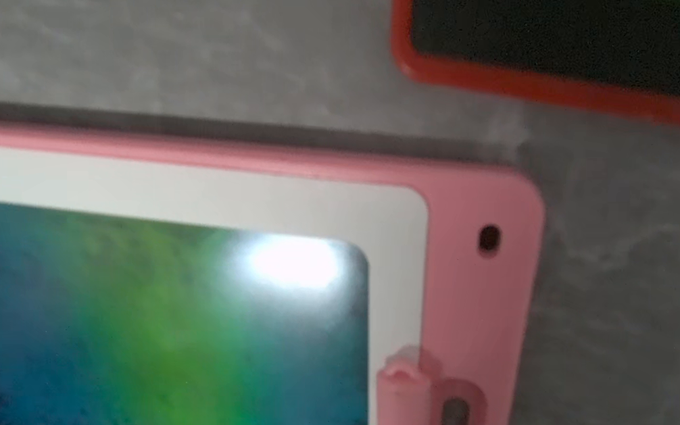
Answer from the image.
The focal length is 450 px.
Prompt: Say the depth of the pink tablet at pixel <513, 299>.
A. 52 centimeters
B. 13 centimeters
C. 7 centimeters
D. 26 centimeters
Response: C.

Prompt: Taking depth into account, what's the distance between pixel <605, 186> and the pink tablet at pixel <513, 299>?
A. 2 centimeters
B. 3 centimeters
Response: A.

Prompt: Relative to the camera, is pixel <209, 355> farther off than pixel <605, 186>?
A. Yes
B. No
Response: A.

